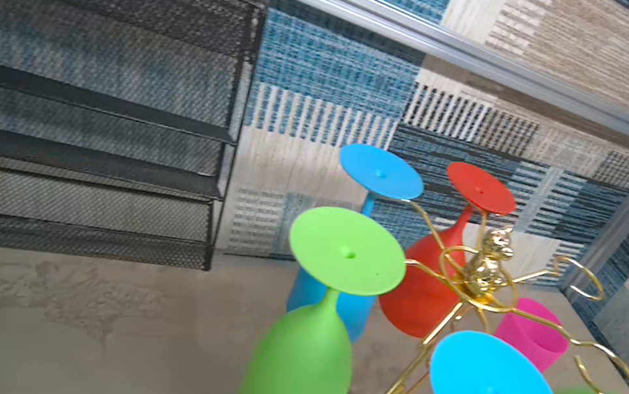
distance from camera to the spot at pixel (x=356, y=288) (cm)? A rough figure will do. 25
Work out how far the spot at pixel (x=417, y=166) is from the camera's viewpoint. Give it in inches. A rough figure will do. 28
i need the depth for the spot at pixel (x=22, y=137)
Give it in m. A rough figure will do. 0.57
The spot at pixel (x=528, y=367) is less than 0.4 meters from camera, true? yes
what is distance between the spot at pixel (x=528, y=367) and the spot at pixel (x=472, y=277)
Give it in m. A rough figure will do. 0.08
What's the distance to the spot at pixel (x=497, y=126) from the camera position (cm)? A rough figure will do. 67
